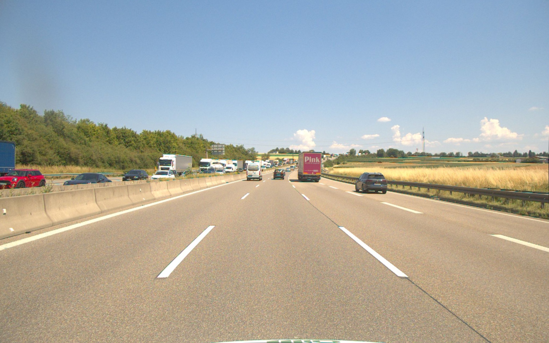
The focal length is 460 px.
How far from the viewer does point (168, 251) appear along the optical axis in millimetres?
8673

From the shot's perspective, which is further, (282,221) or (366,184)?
(366,184)

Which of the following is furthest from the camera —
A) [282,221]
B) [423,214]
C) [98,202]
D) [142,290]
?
[423,214]

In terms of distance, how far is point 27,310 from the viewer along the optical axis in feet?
16.4

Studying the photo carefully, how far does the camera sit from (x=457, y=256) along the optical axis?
8.54 m

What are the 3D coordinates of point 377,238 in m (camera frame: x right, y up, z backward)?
(2.25, -1.53, -10.59)

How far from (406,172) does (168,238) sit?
4347cm

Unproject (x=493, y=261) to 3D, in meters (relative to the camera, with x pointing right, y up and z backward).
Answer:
(3.73, -1.55, -8.03)

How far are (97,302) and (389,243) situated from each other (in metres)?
6.36

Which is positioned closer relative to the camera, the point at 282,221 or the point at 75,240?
the point at 75,240

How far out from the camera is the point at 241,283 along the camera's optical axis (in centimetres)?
624

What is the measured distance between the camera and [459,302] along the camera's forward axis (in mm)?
5467

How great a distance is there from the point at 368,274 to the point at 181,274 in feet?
9.04

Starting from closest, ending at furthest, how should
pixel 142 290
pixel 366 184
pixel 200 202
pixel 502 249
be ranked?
pixel 142 290 < pixel 502 249 < pixel 200 202 < pixel 366 184

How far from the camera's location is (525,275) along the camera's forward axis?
698 centimetres

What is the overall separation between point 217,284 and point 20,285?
8.44ft

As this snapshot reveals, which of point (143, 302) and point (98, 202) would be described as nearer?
point (143, 302)

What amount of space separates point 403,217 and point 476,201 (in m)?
8.42

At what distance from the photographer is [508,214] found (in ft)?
57.0

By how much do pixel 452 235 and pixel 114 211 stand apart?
36.8ft

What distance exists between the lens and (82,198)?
14420 millimetres

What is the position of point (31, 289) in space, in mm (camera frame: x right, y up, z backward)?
(-3150, -1466, -5876)

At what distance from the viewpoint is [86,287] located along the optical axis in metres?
5.90
